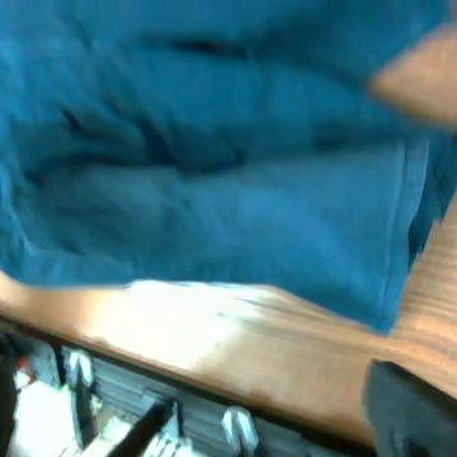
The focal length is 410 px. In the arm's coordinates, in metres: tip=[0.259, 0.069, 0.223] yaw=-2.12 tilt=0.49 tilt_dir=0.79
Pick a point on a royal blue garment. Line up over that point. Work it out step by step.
Royal blue garment: at (188, 150)
Spot straight below the gripper: (348, 191)
Offset right in the picture ≈ -0.132 m
Offset up in the picture ≈ 0.015 m
Picture right, in the arm's axes = (cos(yaw), sin(yaw)) = (cos(-2.12), sin(-2.12)) = (-0.522, -0.853)
Picture up, in the arm's axes = (-sin(yaw), cos(yaw)) = (0.853, -0.522)
Move = offset right * picture right + offset up * picture up = -0.132 * (-0.522, -0.853) + 0.015 * (0.853, -0.522) = (0.082, 0.105) m
New position = tip + move = (0.259, 0.069) + (0.082, 0.105) = (0.341, 0.174) m
Length of the move = sqrt(0.082^2 + 0.105^2) = 0.133 m
Lined up to begin with (within 0.02 m)? 0.133 >= 0.02, so no
